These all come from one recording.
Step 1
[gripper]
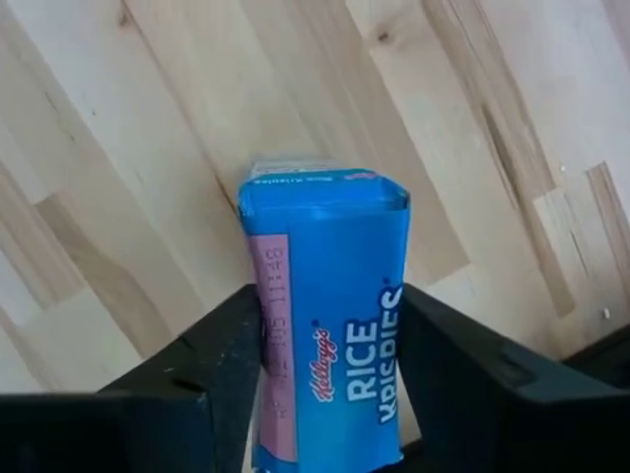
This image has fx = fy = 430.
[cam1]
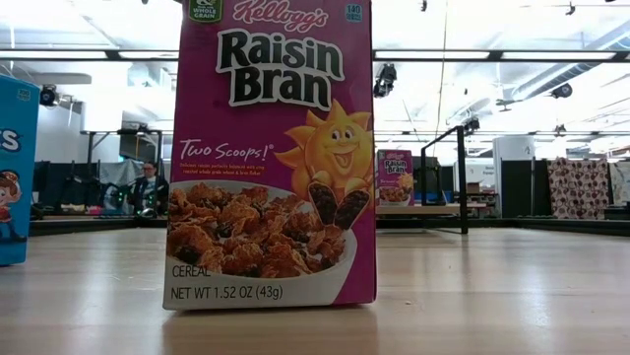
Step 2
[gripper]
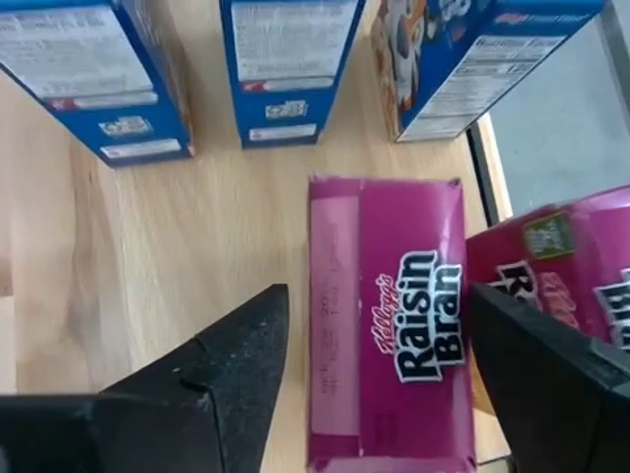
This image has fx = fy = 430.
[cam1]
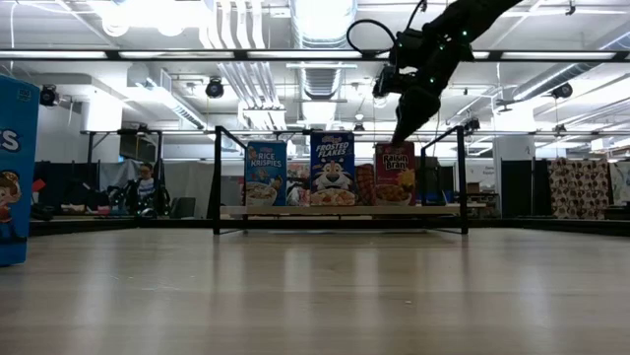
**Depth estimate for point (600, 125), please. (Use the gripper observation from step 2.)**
128.8 centimeters

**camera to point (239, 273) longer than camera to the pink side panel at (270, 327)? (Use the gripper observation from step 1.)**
Yes

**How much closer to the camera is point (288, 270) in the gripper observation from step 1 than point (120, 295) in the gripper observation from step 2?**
16.5 centimeters

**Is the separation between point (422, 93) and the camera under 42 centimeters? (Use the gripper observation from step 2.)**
Yes

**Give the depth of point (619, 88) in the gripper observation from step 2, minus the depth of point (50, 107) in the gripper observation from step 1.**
113.7 centimeters

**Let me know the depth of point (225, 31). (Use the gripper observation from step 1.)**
19.2 centimeters

